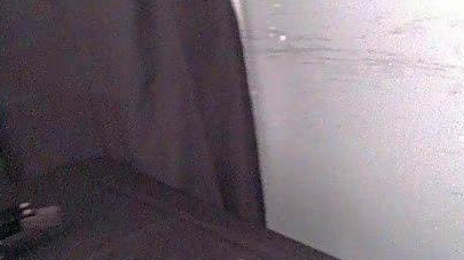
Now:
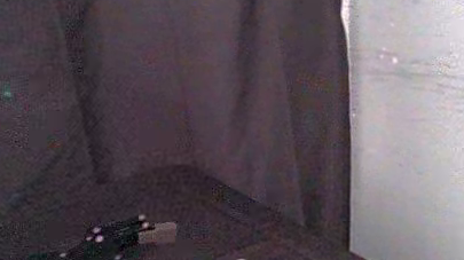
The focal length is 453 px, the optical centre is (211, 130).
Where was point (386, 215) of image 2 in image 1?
[293, 184]
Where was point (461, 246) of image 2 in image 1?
[356, 203]
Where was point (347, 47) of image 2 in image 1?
[241, 29]
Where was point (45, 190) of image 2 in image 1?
out of view
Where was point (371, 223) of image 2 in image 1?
[282, 193]
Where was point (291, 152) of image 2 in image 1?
[201, 134]
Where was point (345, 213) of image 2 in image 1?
[257, 186]
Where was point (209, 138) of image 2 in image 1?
[119, 127]
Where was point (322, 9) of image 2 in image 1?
out of view
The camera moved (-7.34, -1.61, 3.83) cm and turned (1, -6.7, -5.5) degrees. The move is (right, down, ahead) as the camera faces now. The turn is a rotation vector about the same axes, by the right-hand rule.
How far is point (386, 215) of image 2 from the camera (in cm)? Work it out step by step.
Match in image 1: (293, 184)
Lens distortion: small
Corrected for the turn = (293, 184) rotated by (-1, 6.7, 5.5) degrees = (343, 204)
Shift in x = 343 - 386 = -43 px
Pixels from centre = 343 - 211 = 132 px
Depth = (focal length × move right - pixels from centre × move ahead) / shift = (453 × (-7.34) - 132 × 3.83) / (-43) = (-3325.02 - 505.56) / (-43) = -3830.58 / (-43) = 89.1 cm
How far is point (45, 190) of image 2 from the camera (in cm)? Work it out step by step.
Match in image 1: out of view, so can't triangulate
Depth ≈ 78.7 cm
